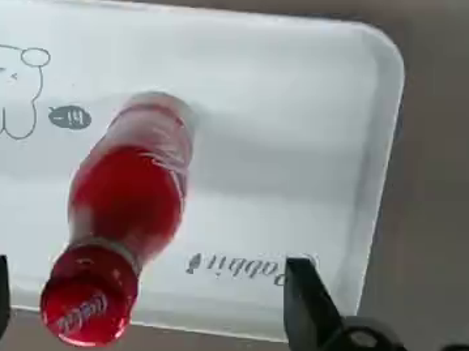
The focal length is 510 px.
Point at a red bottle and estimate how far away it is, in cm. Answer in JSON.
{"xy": [128, 184], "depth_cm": 20.2}
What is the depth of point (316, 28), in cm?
30.5
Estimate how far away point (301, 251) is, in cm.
34.2
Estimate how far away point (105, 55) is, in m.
0.321
